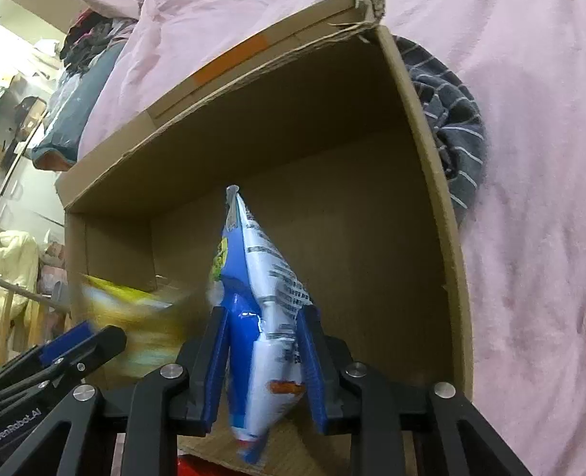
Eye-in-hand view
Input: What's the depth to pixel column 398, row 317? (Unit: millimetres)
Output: 174 mm.
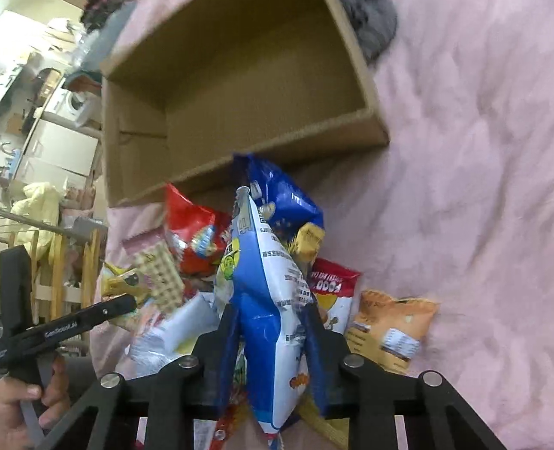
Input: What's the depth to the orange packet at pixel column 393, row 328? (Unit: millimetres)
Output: 154 mm.
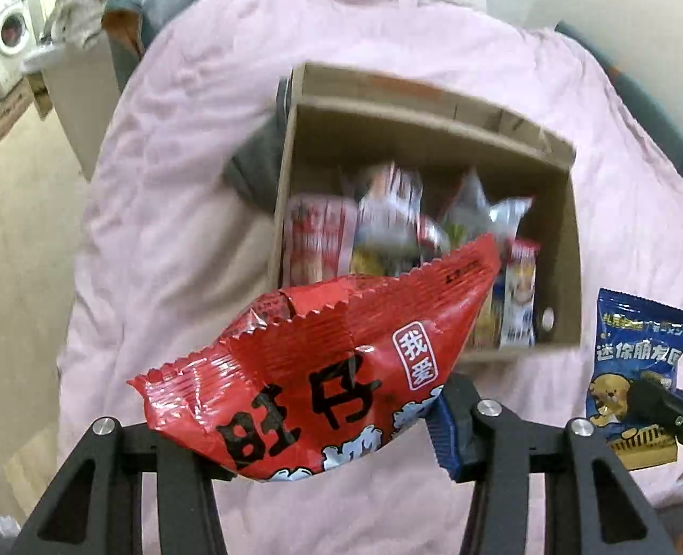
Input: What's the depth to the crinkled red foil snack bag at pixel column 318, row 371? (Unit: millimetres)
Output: 73 mm.
